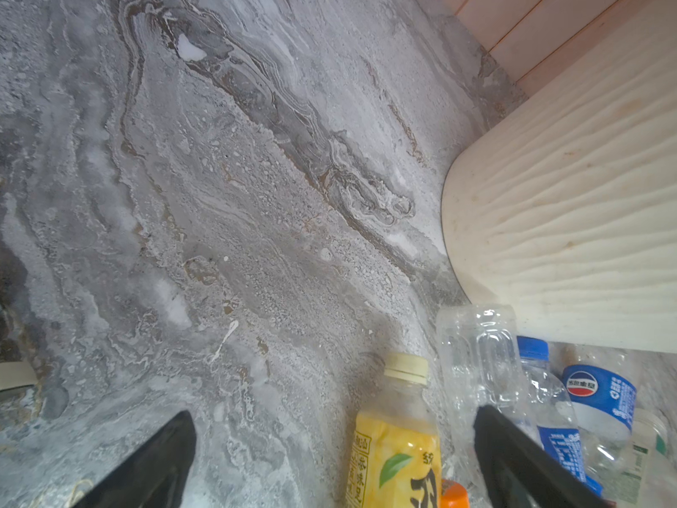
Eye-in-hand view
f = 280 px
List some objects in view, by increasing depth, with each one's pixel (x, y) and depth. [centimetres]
- yellow label bottle: [395, 461]; 16.9 cm
- clear plastic bottle: [478, 354]; 21.7 cm
- clear plastic bottle: [553, 414]; 26.4 cm
- clear plastic bottle: [600, 383]; 28.4 cm

